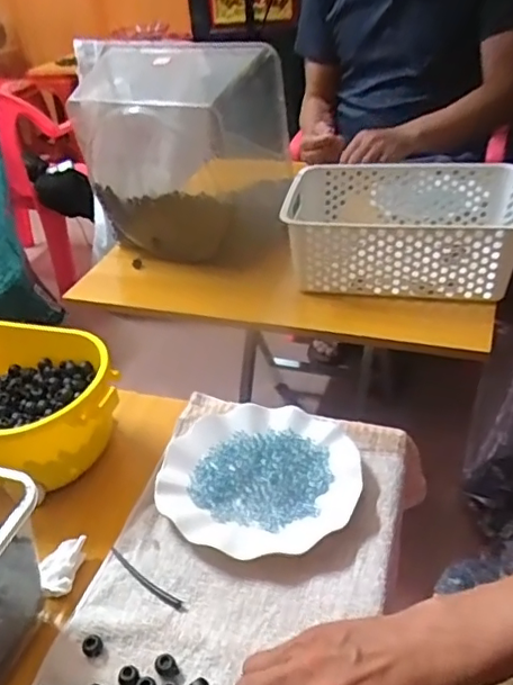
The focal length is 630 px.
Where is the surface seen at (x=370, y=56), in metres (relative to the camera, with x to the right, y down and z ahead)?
(0.233, -0.591, 1.371)

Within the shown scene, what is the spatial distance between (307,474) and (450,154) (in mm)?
976

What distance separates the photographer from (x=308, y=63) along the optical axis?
145.5 cm

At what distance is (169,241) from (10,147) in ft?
3.133

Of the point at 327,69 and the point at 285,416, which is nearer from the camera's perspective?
the point at 285,416

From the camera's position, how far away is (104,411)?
58.0 cm

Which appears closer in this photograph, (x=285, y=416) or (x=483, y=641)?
(x=483, y=641)

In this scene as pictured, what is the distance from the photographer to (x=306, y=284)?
0.888 meters

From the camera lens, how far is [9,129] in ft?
5.374

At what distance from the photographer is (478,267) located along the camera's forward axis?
823 millimetres

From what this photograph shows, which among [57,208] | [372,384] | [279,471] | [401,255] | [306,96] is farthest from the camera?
[57,208]

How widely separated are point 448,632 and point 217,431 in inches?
12.16

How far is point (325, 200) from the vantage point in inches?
39.70

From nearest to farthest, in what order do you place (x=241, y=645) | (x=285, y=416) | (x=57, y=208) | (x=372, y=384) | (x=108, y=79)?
1. (x=241, y=645)
2. (x=285, y=416)
3. (x=108, y=79)
4. (x=372, y=384)
5. (x=57, y=208)

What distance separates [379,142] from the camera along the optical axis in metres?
1.147

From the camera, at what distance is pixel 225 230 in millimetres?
924

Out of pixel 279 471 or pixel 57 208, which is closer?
pixel 279 471

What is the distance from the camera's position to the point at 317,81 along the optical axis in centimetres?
147.4

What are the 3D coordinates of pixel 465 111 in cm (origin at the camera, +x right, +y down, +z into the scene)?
(39.2, -43.5, 126.1)

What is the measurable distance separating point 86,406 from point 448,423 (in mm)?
994

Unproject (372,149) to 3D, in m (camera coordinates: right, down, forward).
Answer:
(0.200, -0.335, 1.142)

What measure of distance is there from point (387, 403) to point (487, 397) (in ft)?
0.691

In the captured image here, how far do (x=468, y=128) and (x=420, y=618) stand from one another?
112.7 centimetres
